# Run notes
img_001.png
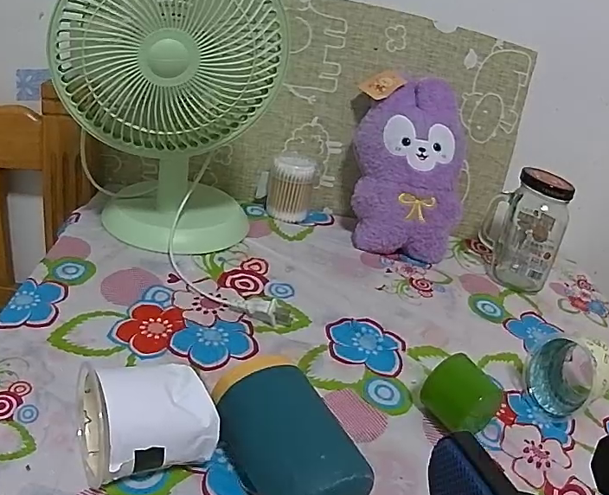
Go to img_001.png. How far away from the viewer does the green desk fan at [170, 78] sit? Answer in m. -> 0.434
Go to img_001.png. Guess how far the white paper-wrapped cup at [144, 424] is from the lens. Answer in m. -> 0.271
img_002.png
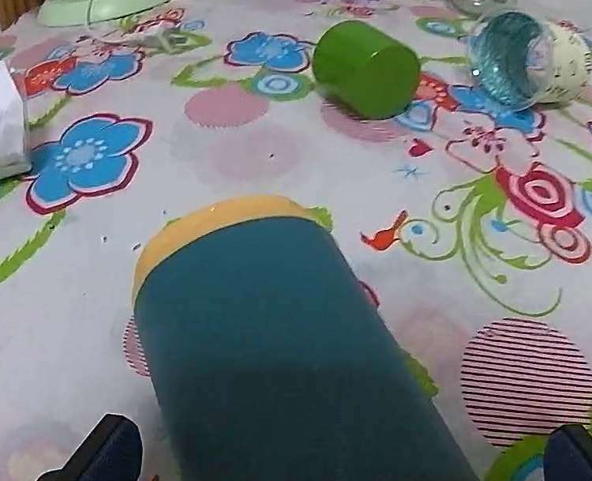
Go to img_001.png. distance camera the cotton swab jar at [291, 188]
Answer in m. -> 0.670
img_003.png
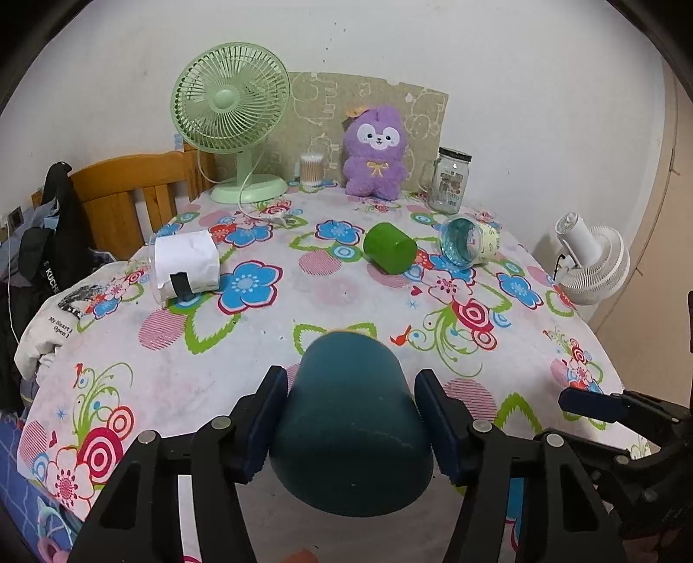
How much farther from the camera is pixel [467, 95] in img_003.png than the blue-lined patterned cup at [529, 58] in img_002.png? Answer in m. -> 0.156
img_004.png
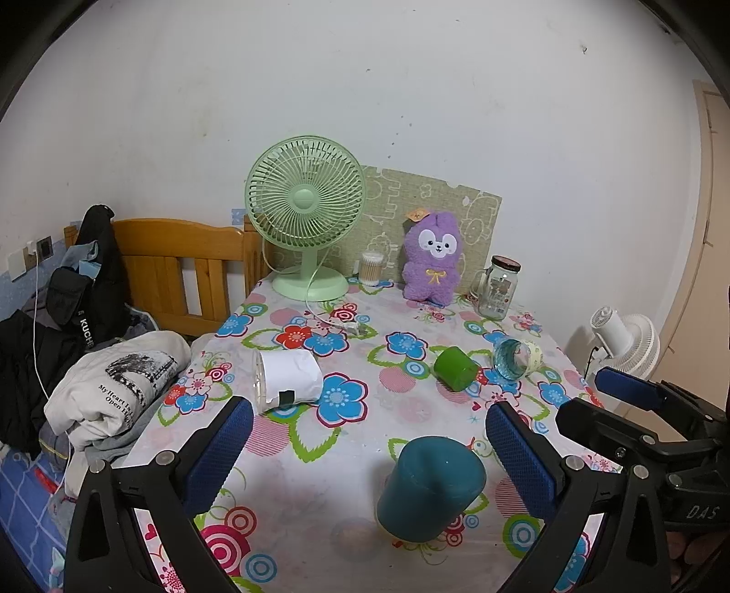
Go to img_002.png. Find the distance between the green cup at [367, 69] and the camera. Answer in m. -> 0.259
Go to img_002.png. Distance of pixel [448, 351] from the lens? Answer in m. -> 0.170
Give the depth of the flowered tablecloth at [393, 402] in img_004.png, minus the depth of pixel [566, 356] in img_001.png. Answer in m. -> -0.082
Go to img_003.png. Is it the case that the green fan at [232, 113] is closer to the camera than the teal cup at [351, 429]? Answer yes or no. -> No.
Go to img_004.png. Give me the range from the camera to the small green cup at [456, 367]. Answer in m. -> 0.373
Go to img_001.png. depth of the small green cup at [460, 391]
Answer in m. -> 0.376
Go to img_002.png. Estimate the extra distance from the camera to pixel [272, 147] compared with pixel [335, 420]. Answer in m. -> 0.173
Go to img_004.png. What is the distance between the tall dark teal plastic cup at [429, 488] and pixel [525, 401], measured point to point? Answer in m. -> 0.314
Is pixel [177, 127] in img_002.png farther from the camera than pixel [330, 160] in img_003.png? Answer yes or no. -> No.
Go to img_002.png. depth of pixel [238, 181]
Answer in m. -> 0.241
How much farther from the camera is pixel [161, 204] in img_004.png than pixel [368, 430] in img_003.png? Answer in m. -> 0.532
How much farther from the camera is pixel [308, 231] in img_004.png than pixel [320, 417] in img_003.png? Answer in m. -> 0.392
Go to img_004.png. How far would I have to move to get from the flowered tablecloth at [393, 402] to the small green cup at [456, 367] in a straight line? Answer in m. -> 0.101
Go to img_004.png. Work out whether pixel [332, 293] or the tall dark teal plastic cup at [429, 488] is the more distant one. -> pixel [332, 293]
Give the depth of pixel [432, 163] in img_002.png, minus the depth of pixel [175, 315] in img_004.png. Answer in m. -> -0.507
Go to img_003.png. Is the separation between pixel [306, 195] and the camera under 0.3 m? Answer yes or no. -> No.
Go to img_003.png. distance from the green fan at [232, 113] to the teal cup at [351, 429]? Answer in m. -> 0.473
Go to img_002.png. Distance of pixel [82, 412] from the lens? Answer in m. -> 0.149
